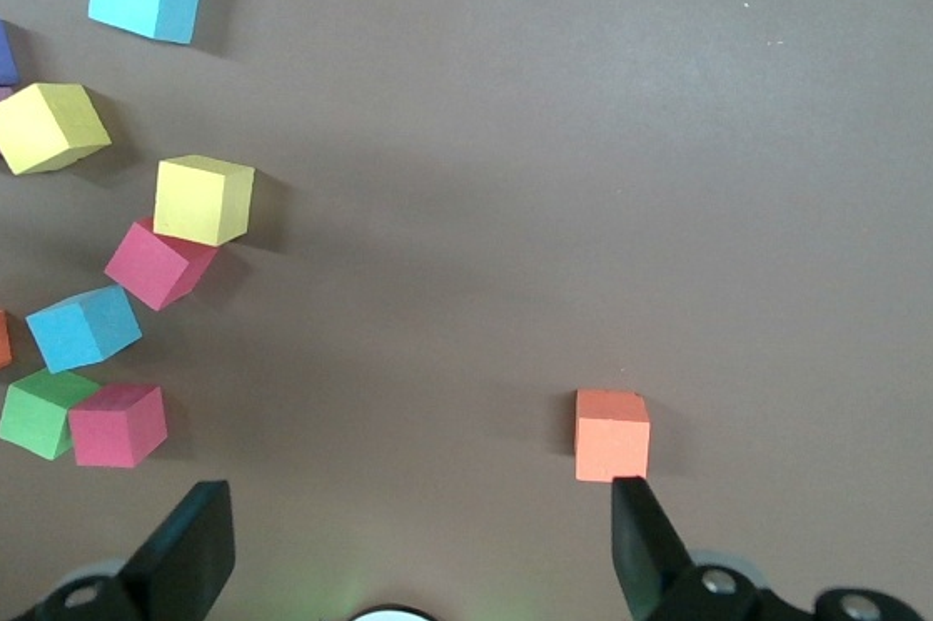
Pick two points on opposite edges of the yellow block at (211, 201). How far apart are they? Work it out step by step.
Actual size ≈ 7.9 cm
Endpoints: (155, 194), (250, 206)
Size in pixels = √((250 − 155)² + (206 − 194)²) = 96 px
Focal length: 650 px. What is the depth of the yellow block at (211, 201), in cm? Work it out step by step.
Depth = focal length × actual size / size in pixels = 650 × 7.9 / 96 = 53.5 cm
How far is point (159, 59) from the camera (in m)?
0.58
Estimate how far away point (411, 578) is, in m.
0.68
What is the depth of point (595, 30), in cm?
53.3
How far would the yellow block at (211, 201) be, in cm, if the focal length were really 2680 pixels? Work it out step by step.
Depth = focal length × actual size / size in pixels = 2680 × 7.9 / 96 = 220.5 cm
